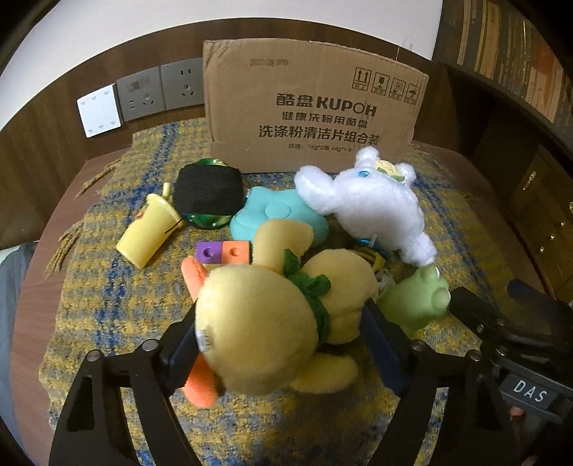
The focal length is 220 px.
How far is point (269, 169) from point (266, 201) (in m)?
0.072

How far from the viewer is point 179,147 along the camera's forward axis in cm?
28.0

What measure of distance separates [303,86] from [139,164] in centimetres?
24.3

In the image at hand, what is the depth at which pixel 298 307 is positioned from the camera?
9.2 centimetres

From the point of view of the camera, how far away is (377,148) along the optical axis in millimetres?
222

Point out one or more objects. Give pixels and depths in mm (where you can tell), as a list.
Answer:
- cardboard box (311, 104): 178 mm
- teal plush (275, 214)
- yellow toy cup (150, 229): 151 mm
- yellow plush duck (271, 315): 84 mm
- white plush (376, 204): 143 mm
- green frog toy (419, 297): 124 mm

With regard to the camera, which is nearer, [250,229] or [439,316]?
[439,316]

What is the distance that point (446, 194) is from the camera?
25.8 centimetres

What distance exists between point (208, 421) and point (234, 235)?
0.134 metres

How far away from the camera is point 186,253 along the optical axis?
0.169 metres

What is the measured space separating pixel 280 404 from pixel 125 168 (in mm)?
340

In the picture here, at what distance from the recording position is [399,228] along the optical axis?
0.142 meters

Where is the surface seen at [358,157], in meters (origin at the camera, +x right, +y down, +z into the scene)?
(0.064, -0.075, 0.176)

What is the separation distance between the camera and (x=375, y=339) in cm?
8.5

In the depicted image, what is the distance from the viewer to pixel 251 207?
17.7 cm

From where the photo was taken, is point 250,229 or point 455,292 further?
point 250,229

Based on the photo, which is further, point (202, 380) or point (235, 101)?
point (235, 101)

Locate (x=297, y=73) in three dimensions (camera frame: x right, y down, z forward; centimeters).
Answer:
(1.1, -14.9, 15.2)
